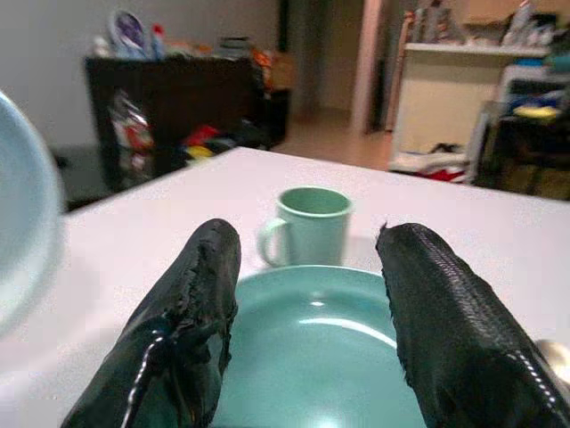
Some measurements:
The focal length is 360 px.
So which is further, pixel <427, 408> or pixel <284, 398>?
pixel <284, 398>
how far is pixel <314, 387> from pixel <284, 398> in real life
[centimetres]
2.1 centimeters
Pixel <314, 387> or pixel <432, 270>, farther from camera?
pixel <314, 387>
